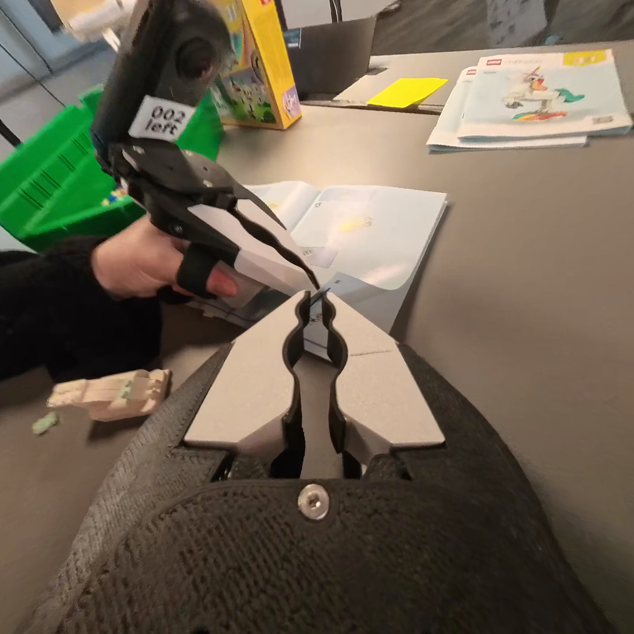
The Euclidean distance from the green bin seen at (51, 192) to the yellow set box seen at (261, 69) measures 0.318 m.
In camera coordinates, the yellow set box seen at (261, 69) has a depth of 0.346 m.
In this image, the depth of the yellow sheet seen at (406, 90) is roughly 0.364 m.
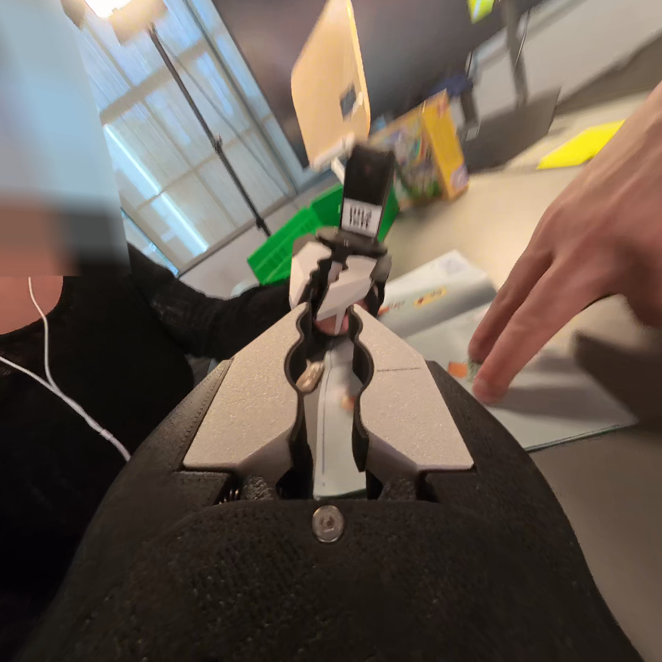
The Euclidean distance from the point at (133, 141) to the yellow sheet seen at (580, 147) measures 3.338 m.
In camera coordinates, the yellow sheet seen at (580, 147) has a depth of 0.372 m.
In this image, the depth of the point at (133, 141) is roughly 2.503 m.
